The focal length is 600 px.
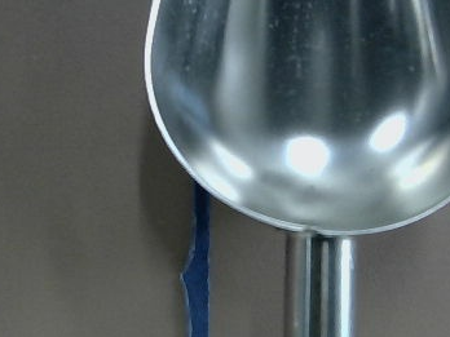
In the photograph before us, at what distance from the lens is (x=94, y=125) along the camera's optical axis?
0.202m

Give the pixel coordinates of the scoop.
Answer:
[327,37]

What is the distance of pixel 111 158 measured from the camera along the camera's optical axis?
202mm

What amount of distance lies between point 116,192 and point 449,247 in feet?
0.371

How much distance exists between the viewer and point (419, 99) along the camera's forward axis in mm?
192

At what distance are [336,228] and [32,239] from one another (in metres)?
0.101

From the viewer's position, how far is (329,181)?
0.188 meters

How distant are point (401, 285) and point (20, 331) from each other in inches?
5.10

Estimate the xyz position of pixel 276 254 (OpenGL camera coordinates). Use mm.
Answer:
(17, -29, -202)

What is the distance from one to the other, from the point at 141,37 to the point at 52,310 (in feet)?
0.319

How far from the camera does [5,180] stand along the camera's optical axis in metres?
0.202

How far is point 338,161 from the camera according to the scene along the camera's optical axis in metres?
0.189

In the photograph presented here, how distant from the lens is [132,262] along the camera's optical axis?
202mm

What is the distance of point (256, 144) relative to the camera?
0.187 meters

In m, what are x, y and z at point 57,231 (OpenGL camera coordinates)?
(-0.057, -0.021, -0.202)
